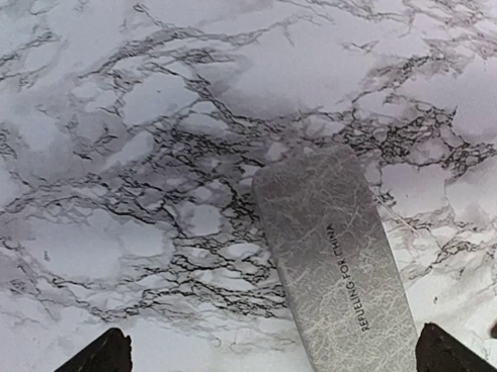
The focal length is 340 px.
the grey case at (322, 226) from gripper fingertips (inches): 4.2
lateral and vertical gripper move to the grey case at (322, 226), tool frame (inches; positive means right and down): [1.1, 0.8]
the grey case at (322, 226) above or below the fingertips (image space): above
